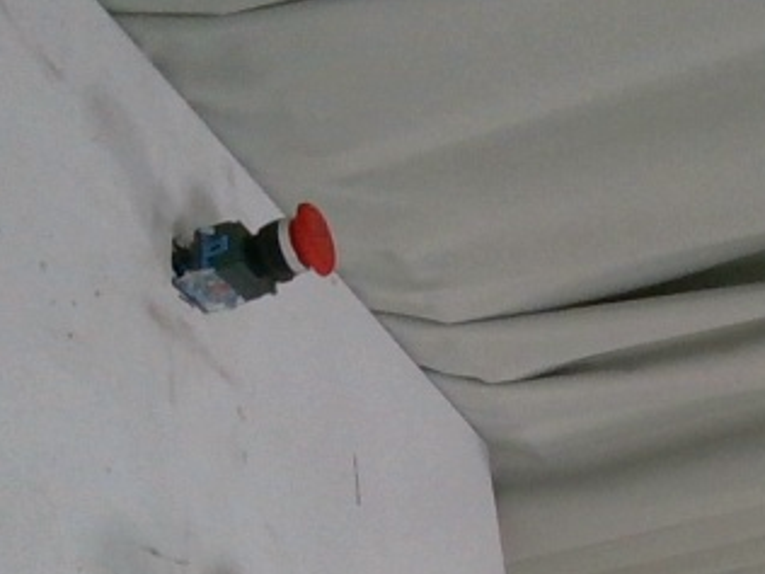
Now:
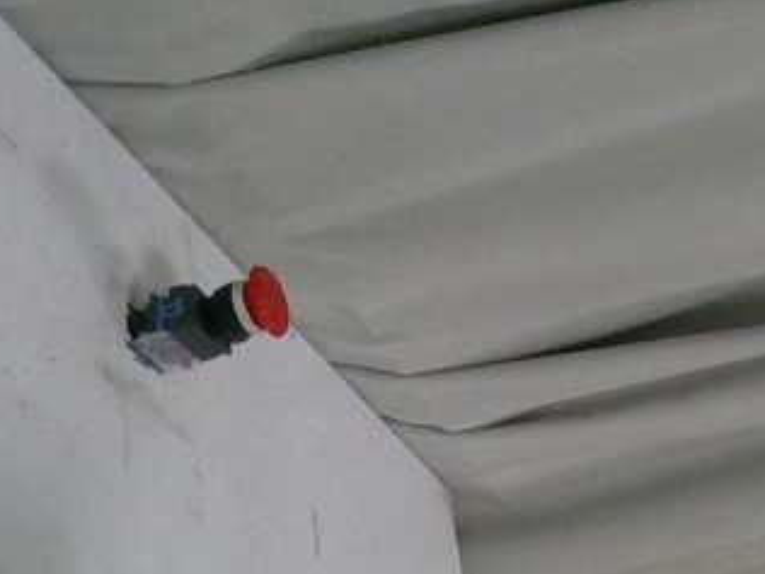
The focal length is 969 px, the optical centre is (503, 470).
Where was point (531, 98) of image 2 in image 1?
[585, 30]
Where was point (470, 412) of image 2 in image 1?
[509, 364]
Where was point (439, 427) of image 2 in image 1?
[478, 378]
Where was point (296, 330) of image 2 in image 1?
[338, 275]
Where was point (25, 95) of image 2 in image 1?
[69, 24]
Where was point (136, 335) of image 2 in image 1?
[181, 272]
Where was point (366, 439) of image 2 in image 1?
[405, 389]
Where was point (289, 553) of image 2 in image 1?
[330, 499]
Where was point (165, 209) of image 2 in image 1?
[208, 147]
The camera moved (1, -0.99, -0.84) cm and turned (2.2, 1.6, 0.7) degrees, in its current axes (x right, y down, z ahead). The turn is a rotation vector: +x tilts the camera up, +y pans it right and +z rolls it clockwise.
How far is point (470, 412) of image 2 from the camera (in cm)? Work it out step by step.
In image 1: (509, 364)
Lens distortion: small
Corrected for the turn = (509, 364) rotated by (-2.2, -1.6, -0.7) degrees = (481, 402)
Parallax in x = 481 − 470 = 11 px
Pixels from centre = 481 − 503 = -22 px
Depth = (focal length × move right − pixels from centre × move ahead) ÷ parallax = (969 × 1 − (-22) × (-0.84)) ÷ 11 = (969 − 18.48) ÷ 11 = 950.52 ÷ 11 = 86.4 cm
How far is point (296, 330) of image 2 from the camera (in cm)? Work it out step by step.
In image 1: (338, 275)
Lens distortion: small
Corrected for the turn = (338, 275) rotated by (-2.2, -1.6, -0.7) degrees = (309, 315)
Parallax in y = 315 − 330 = -15 px
Pixels from centre = 315 − 470 = -155 px
Depth = (focal length × move down − pixels from centre × move ahead) ÷ parallax = (969 × (-0.99) − (-155) × (-0.84)) ÷ (-15) = (-959.31 − 130.2) ÷ (-15) = -1089.51 ÷ (-15) = 72.6 cm
